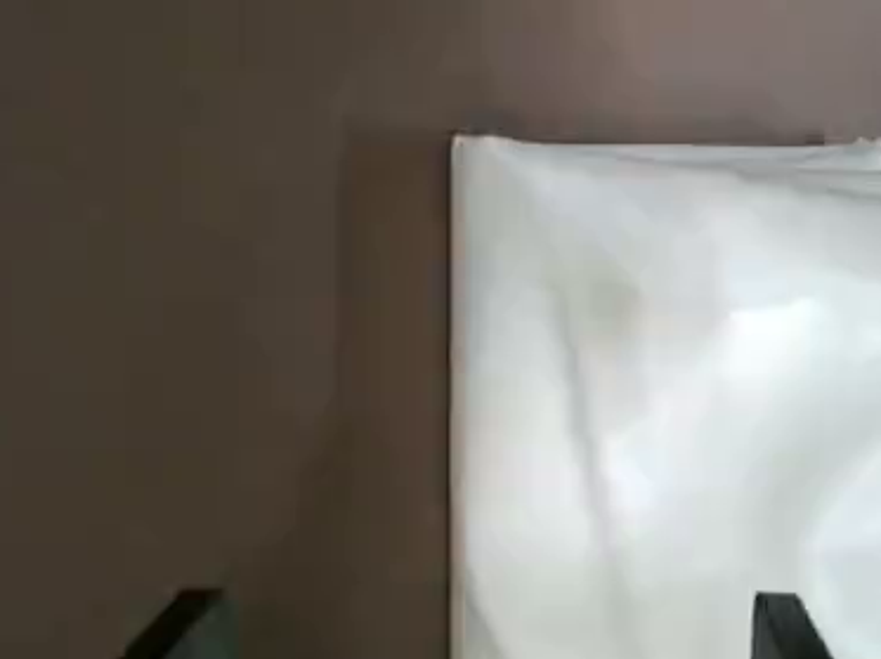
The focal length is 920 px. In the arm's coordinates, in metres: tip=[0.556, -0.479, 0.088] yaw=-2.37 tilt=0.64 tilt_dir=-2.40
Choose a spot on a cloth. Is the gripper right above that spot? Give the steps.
Cloth: at (756, 485)
Where the gripper would land: (314, 481)
Offset right in the picture ≈ 0.084 m
Offset up in the picture ≈ -0.001 m
Picture right, in the arm's axes = (cos(yaw), sin(yaw)) = (cos(-2.37), sin(-2.37)) = (-0.717, -0.697)
Picture up, in the arm's axes = (-sin(yaw), cos(yaw)) = (0.697, -0.717)
Move = offset right × picture right + offset up × picture up = 0.084 × (-0.717, -0.697) + (-0.001) × (0.697, -0.717) = (-0.061, -0.058) m
Target = tip + move = (0.556, -0.479) + (-0.061, -0.058) = (0.495, -0.537) m
Length of the move = √((-0.061)² + (-0.058)²) = 0.084 m
Lined up (within 0.02 m)? 0.084 ≥ 0.02, so no
